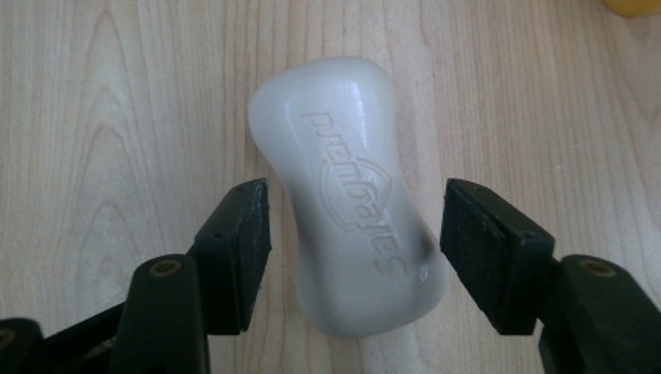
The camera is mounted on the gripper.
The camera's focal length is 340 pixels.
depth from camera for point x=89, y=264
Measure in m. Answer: 0.127
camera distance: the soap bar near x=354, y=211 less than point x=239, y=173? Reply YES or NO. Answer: YES
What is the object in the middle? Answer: A white soap bar
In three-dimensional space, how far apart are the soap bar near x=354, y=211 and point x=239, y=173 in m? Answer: 0.053
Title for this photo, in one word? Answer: Soap
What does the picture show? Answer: A white bar of Safeguard soap lies on a light wood-grain surface between the black fingers of a gripper.
